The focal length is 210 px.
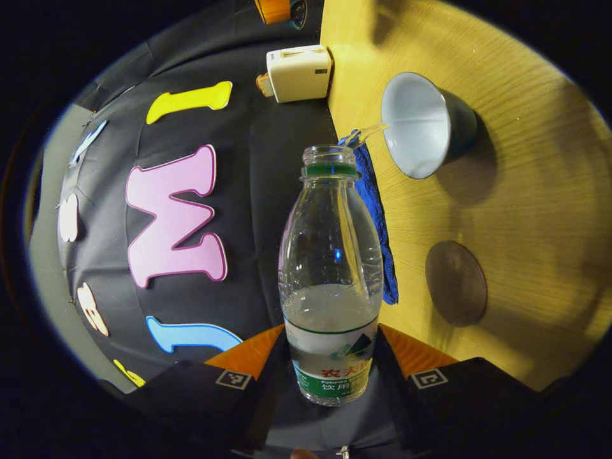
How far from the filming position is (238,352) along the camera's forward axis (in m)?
0.10

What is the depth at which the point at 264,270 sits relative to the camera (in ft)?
1.43

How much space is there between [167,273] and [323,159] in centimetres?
48.3

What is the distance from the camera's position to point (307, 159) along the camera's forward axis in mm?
105

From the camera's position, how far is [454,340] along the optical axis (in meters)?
0.15

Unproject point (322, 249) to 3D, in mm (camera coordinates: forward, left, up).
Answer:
(98, -8, -11)

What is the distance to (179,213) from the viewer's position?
0.41 m

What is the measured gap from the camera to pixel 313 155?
0.10 metres

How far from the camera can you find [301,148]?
46.4 centimetres

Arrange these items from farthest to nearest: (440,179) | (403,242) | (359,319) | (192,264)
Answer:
1. (192,264)
2. (403,242)
3. (440,179)
4. (359,319)

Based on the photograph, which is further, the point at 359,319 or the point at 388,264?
the point at 388,264

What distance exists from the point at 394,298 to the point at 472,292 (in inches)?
8.50

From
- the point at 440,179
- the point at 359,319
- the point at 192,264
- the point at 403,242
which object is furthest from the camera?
the point at 192,264

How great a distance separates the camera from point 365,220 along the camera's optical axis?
0.10m

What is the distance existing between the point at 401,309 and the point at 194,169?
0.56 m

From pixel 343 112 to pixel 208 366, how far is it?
0.51 m

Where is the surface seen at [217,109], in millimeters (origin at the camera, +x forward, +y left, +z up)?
(444, 262, 383)

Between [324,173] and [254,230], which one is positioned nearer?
[324,173]

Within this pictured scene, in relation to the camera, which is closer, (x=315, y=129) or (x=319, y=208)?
(x=319, y=208)

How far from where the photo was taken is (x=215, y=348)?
1.274 feet

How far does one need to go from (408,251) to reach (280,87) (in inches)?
20.45

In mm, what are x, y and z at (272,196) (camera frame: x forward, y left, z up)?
(459, 78, 85)

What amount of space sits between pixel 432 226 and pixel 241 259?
1.236ft
